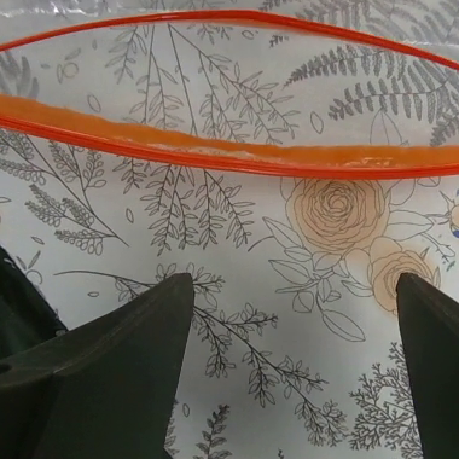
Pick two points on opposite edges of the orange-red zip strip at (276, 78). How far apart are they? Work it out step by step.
Real size ≈ 6.7 cm
Endpoints: (267, 173), (283, 15)
Apparent size = √((283 - 267)² + (173 - 15)²) = 159 px
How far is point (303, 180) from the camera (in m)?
0.194
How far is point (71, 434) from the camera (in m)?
0.072
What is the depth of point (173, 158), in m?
0.189
